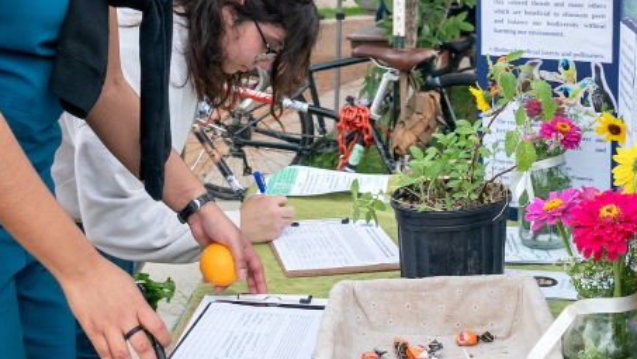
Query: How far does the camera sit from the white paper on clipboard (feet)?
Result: 6.3
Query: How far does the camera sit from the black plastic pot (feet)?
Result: 6.3
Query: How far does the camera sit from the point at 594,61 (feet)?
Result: 8.5
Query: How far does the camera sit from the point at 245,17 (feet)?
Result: 8.4
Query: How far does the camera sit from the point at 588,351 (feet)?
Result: 5.4
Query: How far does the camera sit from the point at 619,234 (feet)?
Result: 5.2
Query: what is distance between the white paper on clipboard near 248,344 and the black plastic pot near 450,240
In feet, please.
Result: 1.1
